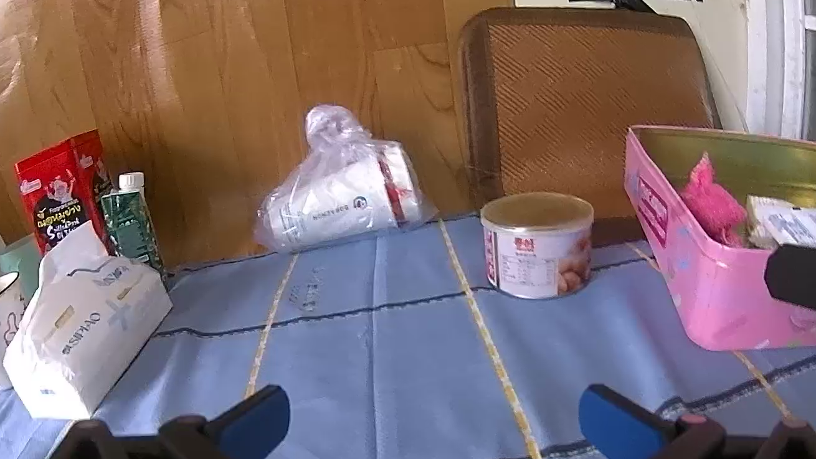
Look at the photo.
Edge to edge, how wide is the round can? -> 7.9 centimetres
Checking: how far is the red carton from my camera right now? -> 34.5 centimetres
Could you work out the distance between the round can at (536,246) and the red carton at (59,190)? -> 45.8 centimetres
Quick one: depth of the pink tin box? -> 24.4 centimetres
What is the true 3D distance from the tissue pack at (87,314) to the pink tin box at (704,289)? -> 42.4 centimetres
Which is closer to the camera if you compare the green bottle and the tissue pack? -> The tissue pack
